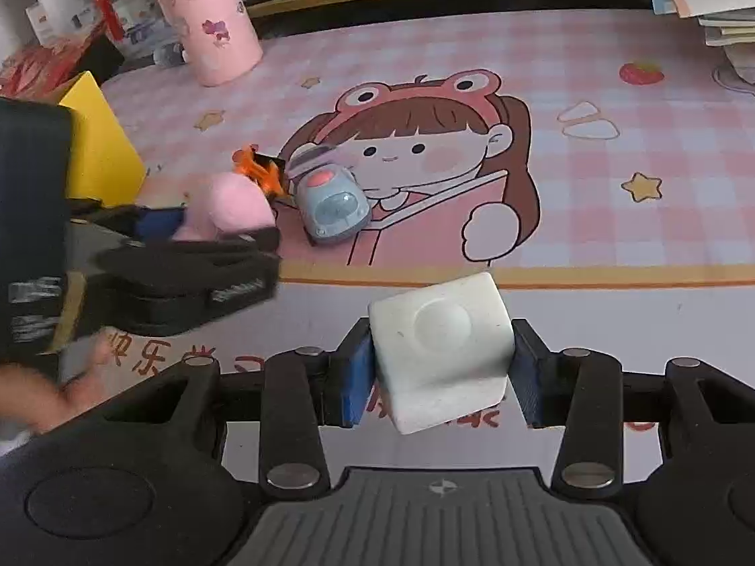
The pink plush toy at (233, 199) to the white cube at (441, 353), how far? [cm] Number only.
Answer: 16.6
open gripper how much for the white cube? [cm] Number only.
Answer: 3.5
From the camera's point of view, which is nearer: the white cube or the pink cup?
Answer: white cube
